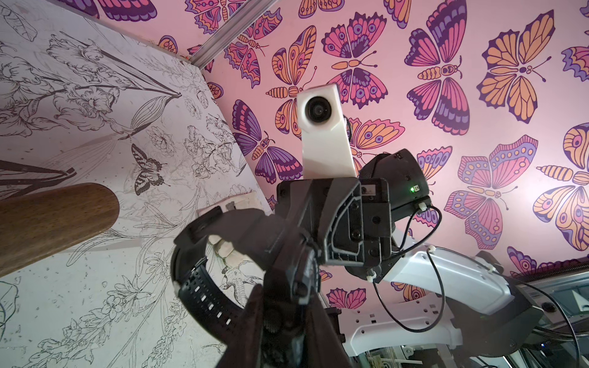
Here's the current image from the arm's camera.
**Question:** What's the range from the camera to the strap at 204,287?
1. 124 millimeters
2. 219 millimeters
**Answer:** 1.

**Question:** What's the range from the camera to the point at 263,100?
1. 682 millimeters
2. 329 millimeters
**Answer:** 1.

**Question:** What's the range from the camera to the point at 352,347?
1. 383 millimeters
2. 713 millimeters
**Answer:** 1.

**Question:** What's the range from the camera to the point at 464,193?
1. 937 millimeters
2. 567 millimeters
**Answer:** 2.

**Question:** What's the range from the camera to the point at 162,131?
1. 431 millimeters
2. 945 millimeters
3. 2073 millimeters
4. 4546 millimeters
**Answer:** 1.

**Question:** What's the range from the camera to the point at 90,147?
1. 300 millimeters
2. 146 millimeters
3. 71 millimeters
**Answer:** 1.

